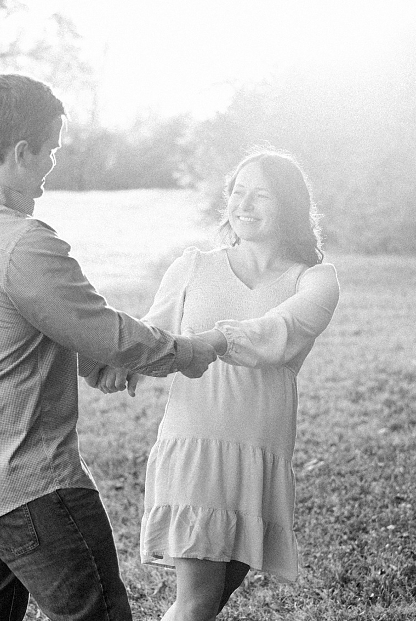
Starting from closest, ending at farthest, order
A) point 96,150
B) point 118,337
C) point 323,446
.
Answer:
point 118,337 < point 323,446 < point 96,150

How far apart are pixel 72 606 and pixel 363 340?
10.3 meters

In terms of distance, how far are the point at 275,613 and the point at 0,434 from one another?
2.52 metres

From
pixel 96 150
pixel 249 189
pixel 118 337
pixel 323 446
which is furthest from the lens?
pixel 96 150

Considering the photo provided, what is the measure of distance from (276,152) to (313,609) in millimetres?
2391

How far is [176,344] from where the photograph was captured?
3.02 meters

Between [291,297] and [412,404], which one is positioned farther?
[412,404]

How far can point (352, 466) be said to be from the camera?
754cm

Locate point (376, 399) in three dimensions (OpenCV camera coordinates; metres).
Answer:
(1.43, 0.76, 9.74)

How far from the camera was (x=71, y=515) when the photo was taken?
296 cm

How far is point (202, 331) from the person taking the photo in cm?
337

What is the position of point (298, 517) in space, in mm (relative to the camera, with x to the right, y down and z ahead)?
(517, 1184, 6496)

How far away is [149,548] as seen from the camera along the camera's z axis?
3.36 metres

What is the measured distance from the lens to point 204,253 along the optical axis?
3.51 m

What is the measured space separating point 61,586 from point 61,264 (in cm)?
86

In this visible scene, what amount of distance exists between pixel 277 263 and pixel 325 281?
6.6 inches

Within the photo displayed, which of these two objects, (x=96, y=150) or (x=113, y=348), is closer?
(x=113, y=348)

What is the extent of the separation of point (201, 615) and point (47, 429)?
2.66 ft

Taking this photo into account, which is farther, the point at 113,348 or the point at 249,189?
the point at 249,189

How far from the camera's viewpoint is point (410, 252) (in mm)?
23643

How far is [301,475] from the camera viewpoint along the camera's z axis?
24.0 ft

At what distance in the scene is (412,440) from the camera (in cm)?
821

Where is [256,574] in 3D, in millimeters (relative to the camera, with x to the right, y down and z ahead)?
(238, 1287, 5503)
